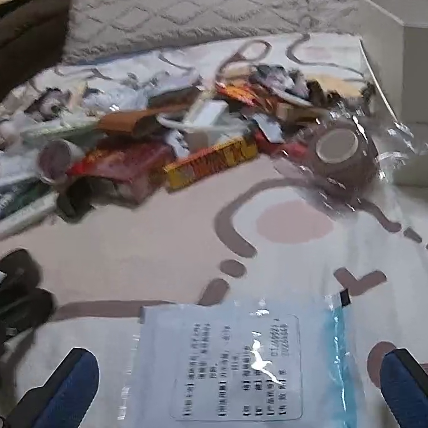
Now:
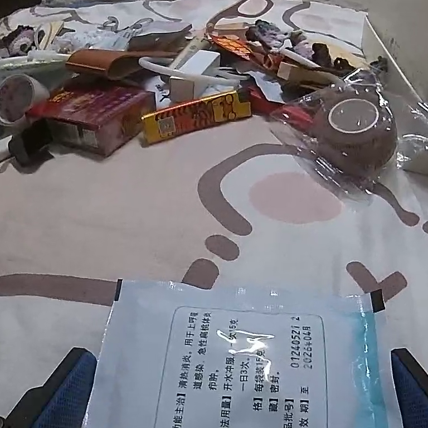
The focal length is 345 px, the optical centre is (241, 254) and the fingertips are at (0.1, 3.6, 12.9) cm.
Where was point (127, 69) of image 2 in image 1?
[149, 127]
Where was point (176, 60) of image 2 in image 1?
[190, 113]
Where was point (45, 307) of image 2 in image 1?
[99, 324]
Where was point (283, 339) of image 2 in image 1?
[265, 336]
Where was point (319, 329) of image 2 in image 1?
[294, 325]
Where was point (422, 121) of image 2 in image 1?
[397, 140]
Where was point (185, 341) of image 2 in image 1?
[191, 345]
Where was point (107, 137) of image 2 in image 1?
[138, 189]
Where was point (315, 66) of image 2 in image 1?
[306, 105]
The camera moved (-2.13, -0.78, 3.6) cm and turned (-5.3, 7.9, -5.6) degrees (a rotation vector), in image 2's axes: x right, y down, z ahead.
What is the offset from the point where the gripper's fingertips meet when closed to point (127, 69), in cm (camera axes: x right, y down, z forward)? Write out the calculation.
Same point in image 1: (149, 127)
Lens distortion: too large to triangulate
Estimated depth: about 22.4 cm
Right of the camera: about -8.6 cm
Down from the camera: about -14.0 cm
From the fingertips = (right, down, depth) - fingertips = (-8.6, -14.0, 22.4) - (0.1, 3.6, 12.9) = (-8.7, -17.6, 9.5) cm
If I closed now, would that point be between the fingertips? no
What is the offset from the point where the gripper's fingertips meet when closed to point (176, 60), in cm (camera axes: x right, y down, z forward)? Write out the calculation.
Same point in image 1: (190, 113)
Lens distortion: too large to triangulate
Estimated depth: about 24.5 cm
Right of the camera: about -5.2 cm
Down from the camera: about -15.8 cm
From the fingertips = (right, down, depth) - fingertips = (-5.2, -15.8, 24.5) - (0.1, 3.6, 12.9) = (-5.3, -19.4, 11.6) cm
If I closed now, would that point be between the fingertips? no
